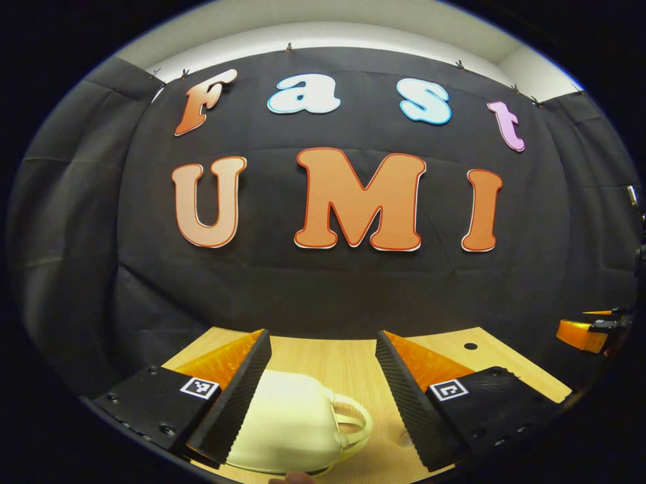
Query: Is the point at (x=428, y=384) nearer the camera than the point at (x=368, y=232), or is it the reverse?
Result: point at (x=428, y=384)
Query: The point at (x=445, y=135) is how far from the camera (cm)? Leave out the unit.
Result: 39.8
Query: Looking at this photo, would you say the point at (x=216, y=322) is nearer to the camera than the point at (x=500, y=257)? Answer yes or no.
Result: No.
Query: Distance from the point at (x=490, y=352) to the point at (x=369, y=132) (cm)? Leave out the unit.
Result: 72.3
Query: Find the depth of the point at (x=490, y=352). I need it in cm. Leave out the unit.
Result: 37.7
